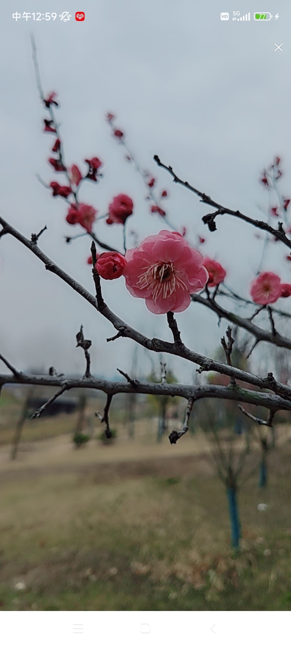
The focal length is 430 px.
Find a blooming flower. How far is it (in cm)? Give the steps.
Pixel: (165, 272)
Edge pixels: (131, 249), (190, 297)
Apparent span = √((190 − 131)² + (297 − 249)²) = 76 px
Actual span ≈ 2.6 cm
Depth = focal length × actual span / apparent span = 430 × 2.6 / 76 = 14.7 cm
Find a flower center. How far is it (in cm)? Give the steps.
Pixel: (161, 280)
Edge pixels: (138, 279), (184, 283)
Apparent span = √((184 − 138)² + (283 − 279)²) = 46 px
Actual span ≈ 1.6 cm
Depth = focal length × actual span / apparent span = 430 × 1.6 / 46 = 15.0 cm
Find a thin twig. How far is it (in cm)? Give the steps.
Pixel: (228, 350)
Edge pixels: (228, 325), (231, 385)
Apparent span = √((231 − 228)² + (385 − 325)²) = 60 px
Actual span ≈ 2.4 cm
Depth = focal length × actual span / apparent span = 430 × 2.4 / 60 = 17.2 cm
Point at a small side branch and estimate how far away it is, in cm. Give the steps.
Pixel: (96, 279)
Edge pixels: (93, 240), (100, 311)
Apparent span = √((100 − 93)² + (311 − 240)²) = 71 px
Actual span ≈ 2.2 cm
Depth = focal length × actual span / apparent span = 430 × 2.2 / 71 = 13.3 cm
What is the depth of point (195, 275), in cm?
14.6
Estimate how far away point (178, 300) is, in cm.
14.6
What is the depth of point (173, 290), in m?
0.15
